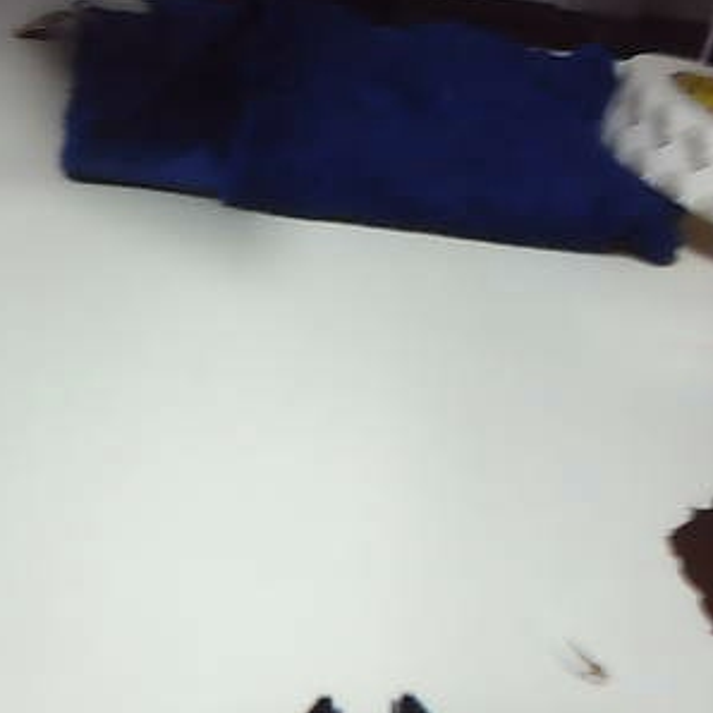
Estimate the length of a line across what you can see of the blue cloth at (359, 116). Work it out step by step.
True size ≈ 20.5 cm
Opposite edges: (74, 73), (611, 155)
Size in the image = √((611 − 74)² + (155 − 73)²) = 543 px
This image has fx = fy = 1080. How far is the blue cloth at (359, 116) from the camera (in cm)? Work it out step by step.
Depth = focal length × true size / size in the image = 1080 × 20.5 / 543 = 40.8 cm
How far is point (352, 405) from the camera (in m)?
0.278
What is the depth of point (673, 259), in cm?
37.0
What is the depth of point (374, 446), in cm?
26.5
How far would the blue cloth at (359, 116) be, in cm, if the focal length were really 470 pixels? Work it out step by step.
Depth = focal length × true size / size in the image = 470 × 20.5 / 543 = 17.7 cm
